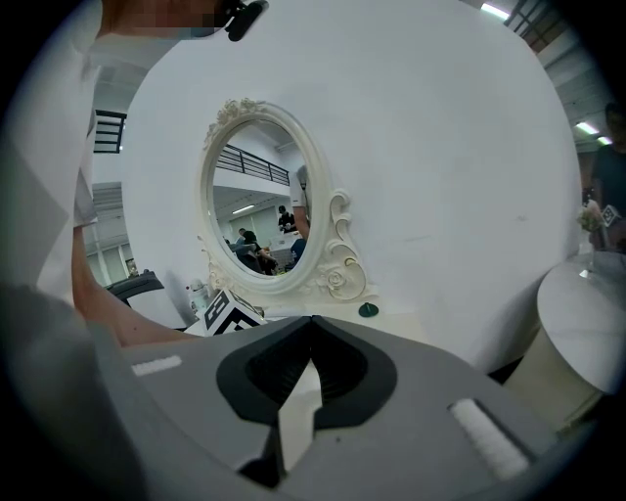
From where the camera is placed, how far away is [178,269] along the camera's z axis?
2.397 ft

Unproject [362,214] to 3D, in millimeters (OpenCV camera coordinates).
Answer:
(136, -83, 379)

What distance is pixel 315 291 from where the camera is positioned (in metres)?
0.461

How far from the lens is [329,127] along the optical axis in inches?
13.33

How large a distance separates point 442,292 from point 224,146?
0.937 meters

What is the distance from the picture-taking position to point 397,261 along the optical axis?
39.7 centimetres

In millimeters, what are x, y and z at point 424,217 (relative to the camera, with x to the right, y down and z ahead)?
(304, -76, 340)

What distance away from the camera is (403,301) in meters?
0.415

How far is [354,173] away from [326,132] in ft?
0.461

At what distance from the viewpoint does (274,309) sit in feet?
1.498

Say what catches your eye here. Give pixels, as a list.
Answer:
- oval carved mirror (259, 195)

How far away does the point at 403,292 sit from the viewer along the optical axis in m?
0.410

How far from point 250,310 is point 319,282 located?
11.11 inches

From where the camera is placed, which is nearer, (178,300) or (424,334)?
(424,334)

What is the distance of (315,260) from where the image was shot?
42.5 centimetres

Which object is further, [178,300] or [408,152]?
[178,300]

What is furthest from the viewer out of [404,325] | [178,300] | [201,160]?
[178,300]

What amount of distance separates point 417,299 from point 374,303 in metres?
0.156
